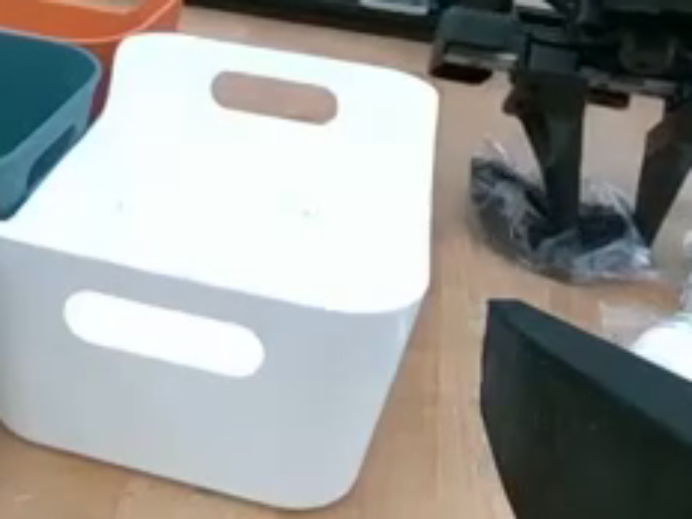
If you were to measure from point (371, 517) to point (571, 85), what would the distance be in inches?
9.43

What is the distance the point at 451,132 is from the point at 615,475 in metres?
0.514

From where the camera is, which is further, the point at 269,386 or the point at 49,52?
the point at 49,52

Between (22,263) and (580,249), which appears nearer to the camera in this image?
(22,263)

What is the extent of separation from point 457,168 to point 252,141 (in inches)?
5.80

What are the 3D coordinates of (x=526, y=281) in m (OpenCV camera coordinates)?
(0.077, 0.009, 0.459)

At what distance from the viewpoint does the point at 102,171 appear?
15.30 inches

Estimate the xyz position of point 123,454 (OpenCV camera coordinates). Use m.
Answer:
(-0.071, 0.062, 0.307)

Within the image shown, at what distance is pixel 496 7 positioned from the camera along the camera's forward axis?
0.728m

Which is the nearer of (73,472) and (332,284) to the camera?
(73,472)

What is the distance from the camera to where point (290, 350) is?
0.272 m

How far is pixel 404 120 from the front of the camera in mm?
416

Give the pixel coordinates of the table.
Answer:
(404, 469)

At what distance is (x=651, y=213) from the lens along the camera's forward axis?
19.14 inches

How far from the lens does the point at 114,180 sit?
416 millimetres

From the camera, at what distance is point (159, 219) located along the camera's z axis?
0.439m

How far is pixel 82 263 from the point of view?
0.265 m

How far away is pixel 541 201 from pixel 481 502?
210 millimetres
